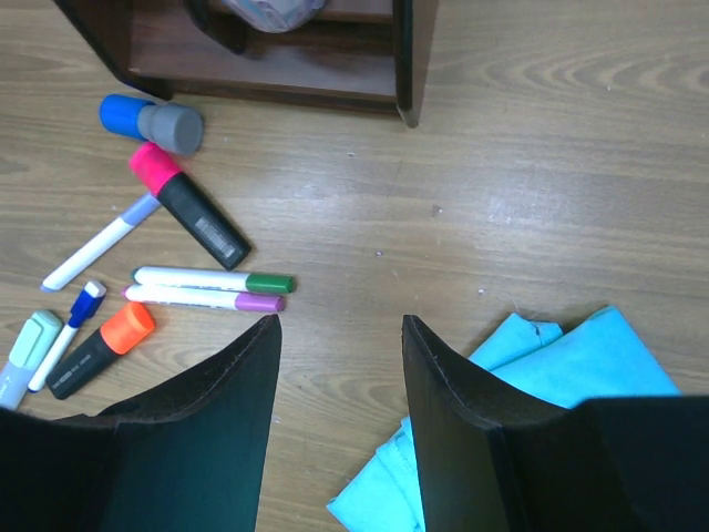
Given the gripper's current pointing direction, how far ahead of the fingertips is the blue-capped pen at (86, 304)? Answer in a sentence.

The forward distance from the fingertips along the approach axis to the blue-capped pen at (86, 304) is 10.9 centimeters.

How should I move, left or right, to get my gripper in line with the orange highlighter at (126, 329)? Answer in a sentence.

To line up with the orange highlighter at (126, 329), the gripper must shift left.

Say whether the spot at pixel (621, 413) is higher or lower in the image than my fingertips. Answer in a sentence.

In the image, the spot at pixel (621, 413) appears lower than the fingertips.

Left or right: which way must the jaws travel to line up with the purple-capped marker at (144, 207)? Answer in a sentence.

To grasp the purple-capped marker at (144, 207), the jaws have to slide left.

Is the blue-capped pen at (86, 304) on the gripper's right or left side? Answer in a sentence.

The lateral correction needed for the blue-capped pen at (86, 304) is to the left.

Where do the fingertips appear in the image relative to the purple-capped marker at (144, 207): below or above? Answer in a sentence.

In the image, the fingertips are below the purple-capped marker at (144, 207).

